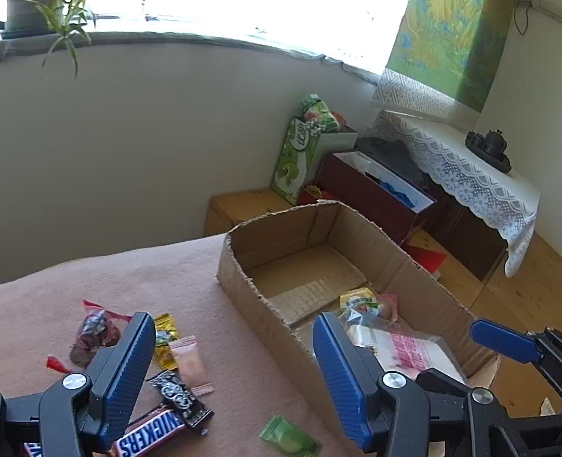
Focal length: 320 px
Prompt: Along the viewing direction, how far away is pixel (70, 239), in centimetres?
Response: about 63.9 centimetres

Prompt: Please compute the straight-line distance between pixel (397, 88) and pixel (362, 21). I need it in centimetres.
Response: about 108.3 centimetres

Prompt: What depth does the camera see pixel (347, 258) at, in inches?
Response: about 15.0 inches

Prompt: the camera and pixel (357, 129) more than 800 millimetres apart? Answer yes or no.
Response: yes

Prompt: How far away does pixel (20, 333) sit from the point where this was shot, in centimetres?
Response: about 19.0 centimetres

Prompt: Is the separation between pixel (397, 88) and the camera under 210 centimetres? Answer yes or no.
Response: yes

